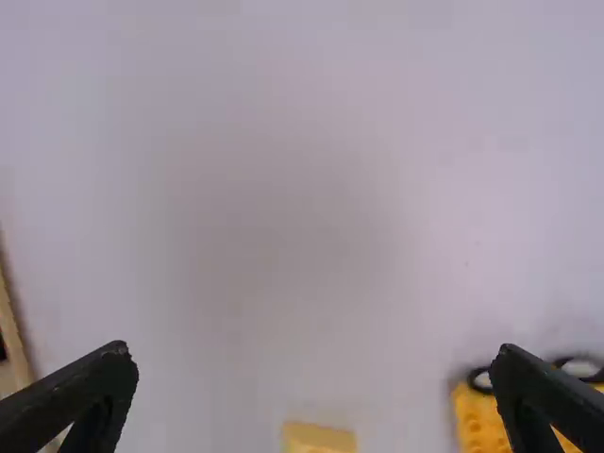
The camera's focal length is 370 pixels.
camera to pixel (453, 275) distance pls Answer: From the viewpoint of this photo, pixel (453, 275) is 219 millimeters away.
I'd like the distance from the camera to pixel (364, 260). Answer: The depth of pixel (364, 260) is 224 millimeters.
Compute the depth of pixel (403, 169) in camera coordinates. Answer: From where the picture was taken, pixel (403, 169) is about 216 millimeters away.
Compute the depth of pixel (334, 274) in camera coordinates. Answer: Pixel (334, 274) lies at roughly 227 millimeters from the camera.
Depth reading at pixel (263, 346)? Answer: In this image, the depth of pixel (263, 346) is roughly 238 millimeters.
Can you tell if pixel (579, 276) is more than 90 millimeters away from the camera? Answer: Yes.
